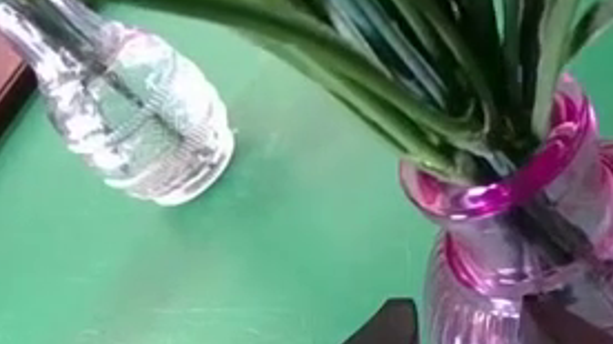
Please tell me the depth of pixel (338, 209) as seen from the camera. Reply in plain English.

Somewhere near 31.7 cm.

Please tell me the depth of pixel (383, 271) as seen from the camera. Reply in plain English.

Somewhere near 27.8 cm.

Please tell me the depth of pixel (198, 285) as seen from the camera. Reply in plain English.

Somewhere near 34.0 cm.

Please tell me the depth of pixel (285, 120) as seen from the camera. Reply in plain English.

Somewhere near 39.0 cm.

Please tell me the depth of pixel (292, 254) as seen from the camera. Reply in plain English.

Somewhere near 31.6 cm.

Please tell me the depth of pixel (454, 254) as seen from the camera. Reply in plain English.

Somewhere near 12.1 cm.

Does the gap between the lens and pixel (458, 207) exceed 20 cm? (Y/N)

N.

